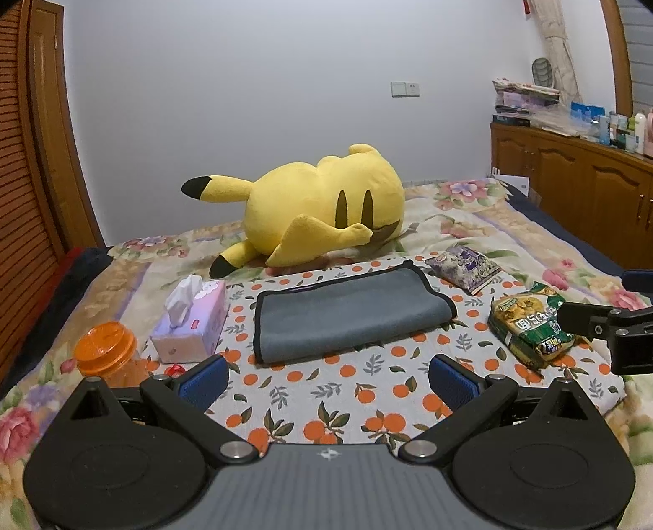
Nearer to camera: the spot at pixel (395,154), or the spot at pixel (233,90)?
the spot at pixel (233,90)
Estimate the camera's range to the spot at pixel (126,104).
4.4 ft
What's the distance from my viewpoint to the spot at pixel (118,78)?
4.1 ft
Camera distance of the spot at pixel (145,355)?
1.5 ft
